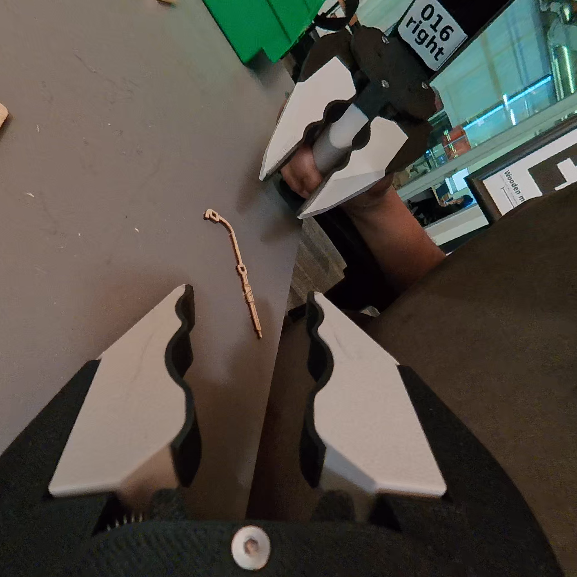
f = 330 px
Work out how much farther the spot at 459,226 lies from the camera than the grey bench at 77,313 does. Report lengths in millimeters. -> approximately 2802 mm
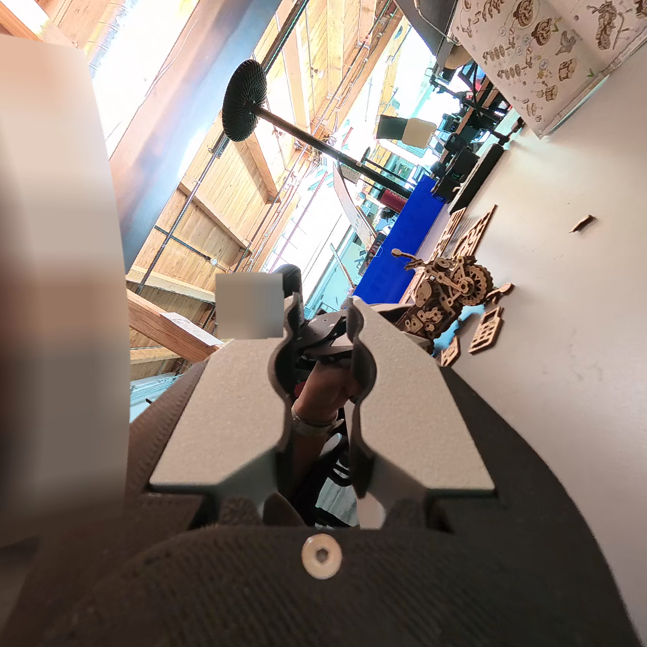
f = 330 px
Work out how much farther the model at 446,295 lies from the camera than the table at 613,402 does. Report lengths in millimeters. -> approximately 185 mm
